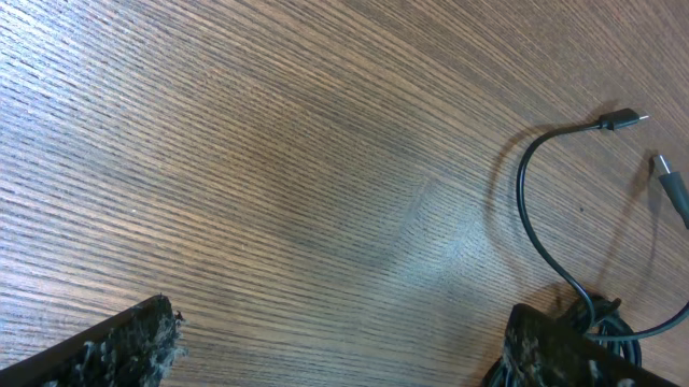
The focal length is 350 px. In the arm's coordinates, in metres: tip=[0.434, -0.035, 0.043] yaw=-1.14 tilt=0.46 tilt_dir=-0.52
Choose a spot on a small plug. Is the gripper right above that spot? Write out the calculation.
Small plug: pixel (671, 177)
Spot straight below the gripper: (293, 250)
Gap right in the image ≈ 0.241 m
Gap up in the image ≈ 0.020 m
Image right, in the arm's axes = (cos(yaw), sin(yaw)) = (cos(-1.14), sin(-1.14)) = (0.418, -0.909)
Image up, in the arm's axes = (-sin(yaw), cos(yaw)) = (0.909, 0.418)
Move = gap right × image right + gap up × image up = 0.241 × (0.418, -0.909) + 0.020 × (0.909, 0.418) = (0.119, -0.211) m
New position = tip + move = (0.434, -0.035) + (0.119, -0.211) = (0.553, -0.246) m
Distance to move = √(0.119² + (-0.211)²) = 0.242 m
Lined up (within 0.02 m)? 0.242 ≥ 0.02, so no
